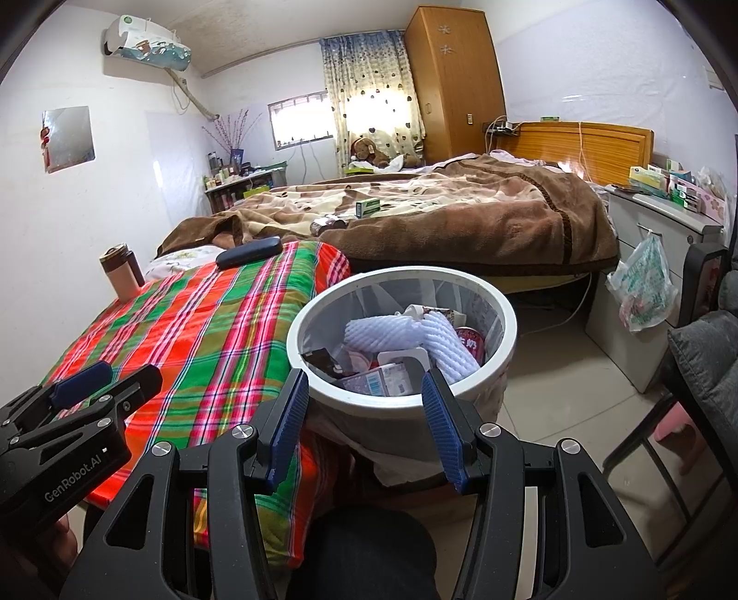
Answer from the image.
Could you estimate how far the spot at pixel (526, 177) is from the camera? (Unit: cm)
91.8 cm
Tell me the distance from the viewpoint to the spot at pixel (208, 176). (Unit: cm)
226.1 cm
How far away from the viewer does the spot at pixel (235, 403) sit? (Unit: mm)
220 mm
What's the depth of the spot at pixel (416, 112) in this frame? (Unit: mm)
2208 mm
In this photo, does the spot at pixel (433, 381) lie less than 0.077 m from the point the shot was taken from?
no
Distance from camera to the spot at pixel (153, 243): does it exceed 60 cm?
yes
